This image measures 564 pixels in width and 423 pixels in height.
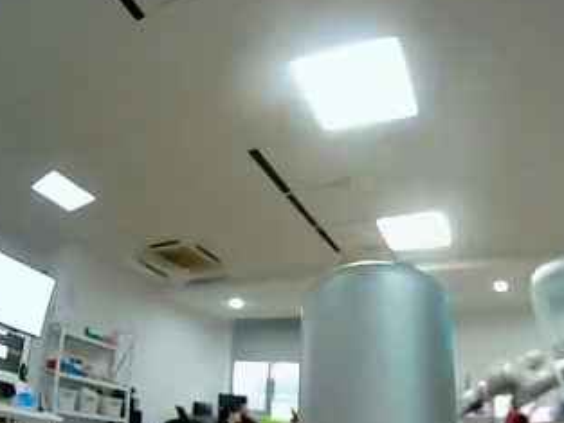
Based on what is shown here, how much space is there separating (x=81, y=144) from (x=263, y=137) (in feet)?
5.111

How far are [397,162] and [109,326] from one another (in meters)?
4.140

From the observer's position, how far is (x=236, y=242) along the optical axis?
4.043 m

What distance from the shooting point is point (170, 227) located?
3.937 m

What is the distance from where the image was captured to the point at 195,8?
1.785 metres

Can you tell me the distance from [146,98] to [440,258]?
3.192 meters

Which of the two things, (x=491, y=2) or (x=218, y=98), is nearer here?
(x=491, y=2)

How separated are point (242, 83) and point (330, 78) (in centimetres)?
54.9

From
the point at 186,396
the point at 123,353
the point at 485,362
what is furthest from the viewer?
the point at 186,396

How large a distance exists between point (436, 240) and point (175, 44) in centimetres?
287.8

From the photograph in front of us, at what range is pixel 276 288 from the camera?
16.215ft

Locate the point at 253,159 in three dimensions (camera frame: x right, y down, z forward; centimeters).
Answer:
(-22.5, -39.2, 286.3)

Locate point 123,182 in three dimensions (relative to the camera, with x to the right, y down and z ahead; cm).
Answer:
(-145.7, -30.3, 327.5)

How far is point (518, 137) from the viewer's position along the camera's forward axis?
2.178m

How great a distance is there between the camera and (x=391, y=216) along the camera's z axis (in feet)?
10.778

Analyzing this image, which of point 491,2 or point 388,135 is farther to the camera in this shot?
point 388,135

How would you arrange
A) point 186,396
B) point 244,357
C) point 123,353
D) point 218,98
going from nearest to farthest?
point 218,98, point 123,353, point 186,396, point 244,357

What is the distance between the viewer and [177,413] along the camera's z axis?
4918mm

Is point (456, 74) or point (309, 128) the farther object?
point (309, 128)

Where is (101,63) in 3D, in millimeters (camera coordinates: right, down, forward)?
(-1193, -956, 2120)

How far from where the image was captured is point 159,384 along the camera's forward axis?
4897 mm

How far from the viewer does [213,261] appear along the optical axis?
455.7 cm

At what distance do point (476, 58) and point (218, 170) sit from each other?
2.013 metres
